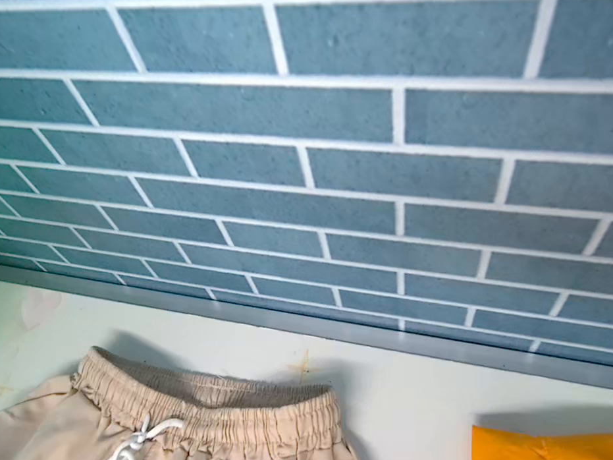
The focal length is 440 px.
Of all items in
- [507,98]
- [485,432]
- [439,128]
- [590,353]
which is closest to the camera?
[507,98]

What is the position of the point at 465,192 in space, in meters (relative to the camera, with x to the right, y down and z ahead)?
(0.101, -0.020, 0.283)

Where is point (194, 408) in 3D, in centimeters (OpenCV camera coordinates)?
(-10.7, 16.2, 41.6)

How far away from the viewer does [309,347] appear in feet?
1.454

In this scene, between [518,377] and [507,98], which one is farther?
[518,377]

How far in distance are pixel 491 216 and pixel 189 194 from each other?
0.228 meters

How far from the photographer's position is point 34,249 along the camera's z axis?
0.532 m

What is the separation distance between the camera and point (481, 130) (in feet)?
0.804

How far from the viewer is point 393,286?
1.274ft

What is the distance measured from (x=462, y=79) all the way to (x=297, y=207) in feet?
0.496

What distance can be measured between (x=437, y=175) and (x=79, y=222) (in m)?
0.353

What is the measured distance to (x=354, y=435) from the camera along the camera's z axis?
1.253 feet

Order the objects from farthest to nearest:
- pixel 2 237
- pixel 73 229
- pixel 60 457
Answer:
pixel 2 237, pixel 73 229, pixel 60 457

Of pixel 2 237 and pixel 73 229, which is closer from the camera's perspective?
pixel 73 229

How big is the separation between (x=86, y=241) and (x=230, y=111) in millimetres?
283

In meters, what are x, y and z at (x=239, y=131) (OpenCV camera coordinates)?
(-0.042, -0.057, 0.299)

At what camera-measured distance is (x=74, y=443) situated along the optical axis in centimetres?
42.0

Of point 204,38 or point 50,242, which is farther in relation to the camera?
point 50,242

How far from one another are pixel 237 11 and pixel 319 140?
0.081 meters

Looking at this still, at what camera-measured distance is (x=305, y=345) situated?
446mm

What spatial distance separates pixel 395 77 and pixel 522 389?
0.291m

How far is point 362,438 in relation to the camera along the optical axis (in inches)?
14.90

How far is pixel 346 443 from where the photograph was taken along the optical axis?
373 millimetres
